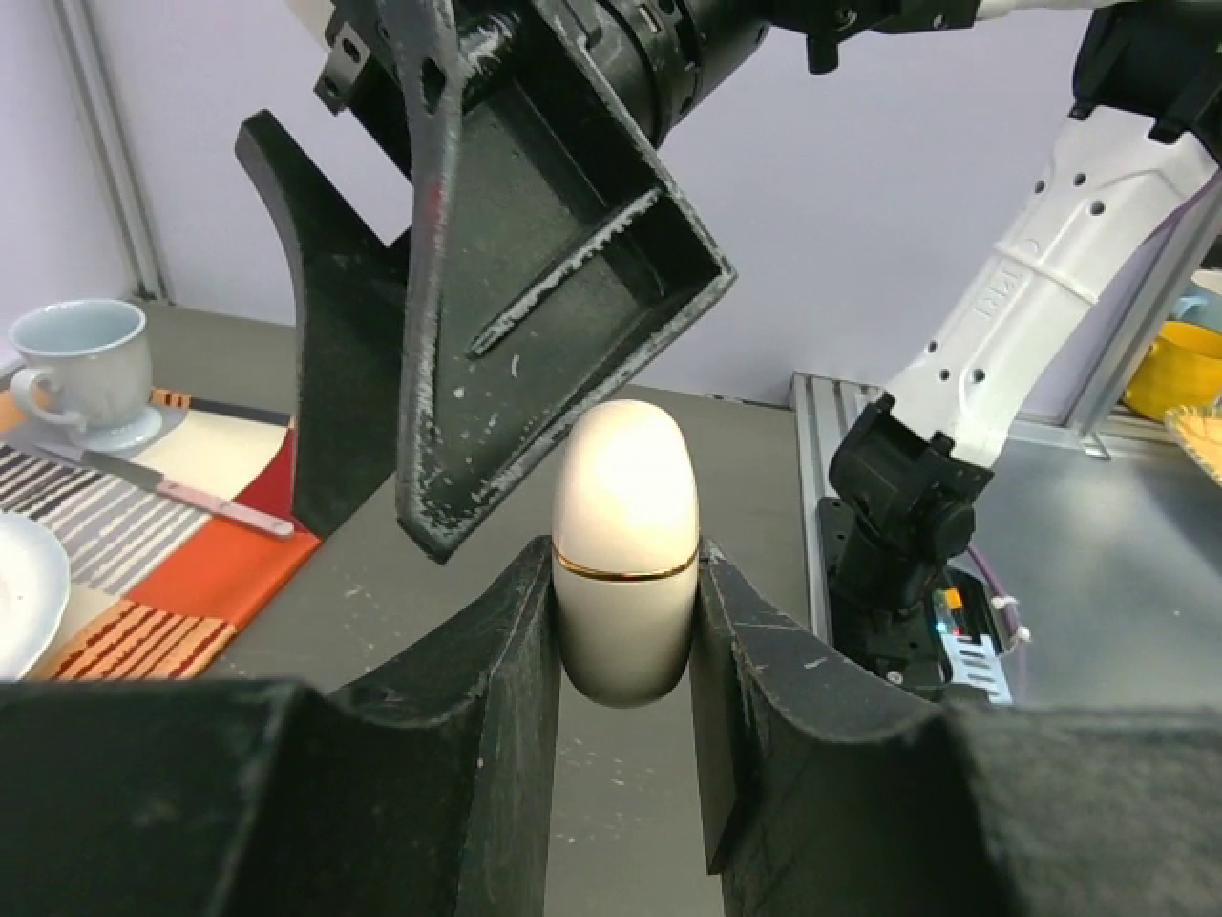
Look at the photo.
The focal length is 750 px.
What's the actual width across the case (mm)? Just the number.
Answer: 22
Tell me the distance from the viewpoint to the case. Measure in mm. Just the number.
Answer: 105
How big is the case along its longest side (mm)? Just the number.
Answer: 50
